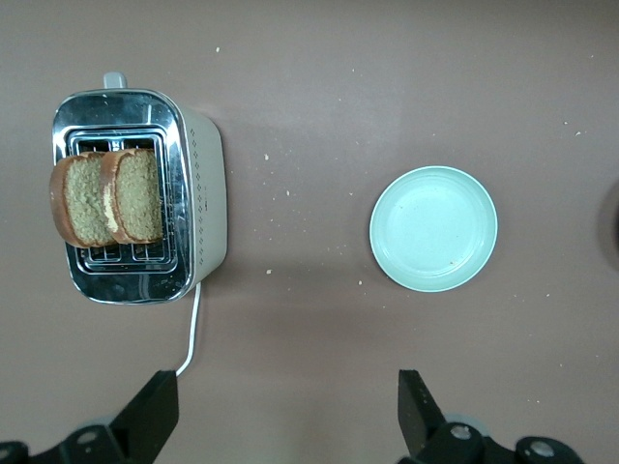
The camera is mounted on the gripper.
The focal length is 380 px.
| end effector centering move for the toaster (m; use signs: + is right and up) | (-0.211, +0.170) |
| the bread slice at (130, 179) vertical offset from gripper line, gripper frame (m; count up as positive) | +0.102 |
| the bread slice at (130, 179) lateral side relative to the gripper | left |
